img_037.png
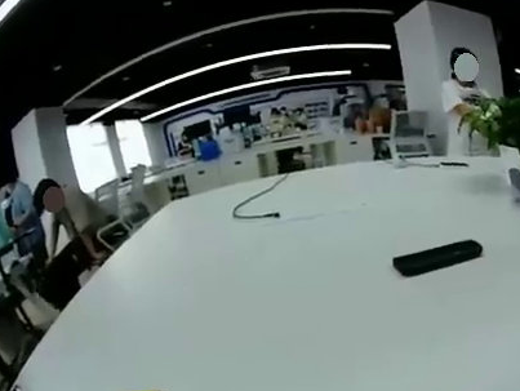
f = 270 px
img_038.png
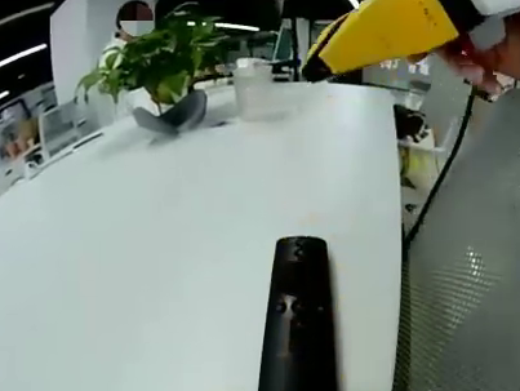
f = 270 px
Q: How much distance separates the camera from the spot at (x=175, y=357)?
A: 133 mm
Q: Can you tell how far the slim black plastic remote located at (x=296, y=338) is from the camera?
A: 112 mm
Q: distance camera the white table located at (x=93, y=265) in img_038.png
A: 222 mm
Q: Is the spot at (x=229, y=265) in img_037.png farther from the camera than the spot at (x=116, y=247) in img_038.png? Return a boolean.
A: true
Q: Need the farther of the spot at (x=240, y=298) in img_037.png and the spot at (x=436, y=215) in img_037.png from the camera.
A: the spot at (x=436, y=215) in img_037.png
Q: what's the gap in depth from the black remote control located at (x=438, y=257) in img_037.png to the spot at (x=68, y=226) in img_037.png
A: 1384 mm
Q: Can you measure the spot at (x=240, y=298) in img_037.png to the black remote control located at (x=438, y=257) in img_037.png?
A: 284 mm
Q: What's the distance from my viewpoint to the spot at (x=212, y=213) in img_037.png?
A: 820 mm
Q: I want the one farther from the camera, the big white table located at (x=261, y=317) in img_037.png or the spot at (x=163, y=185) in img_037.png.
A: the spot at (x=163, y=185) in img_037.png
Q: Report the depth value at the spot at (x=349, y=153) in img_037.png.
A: 2643 mm
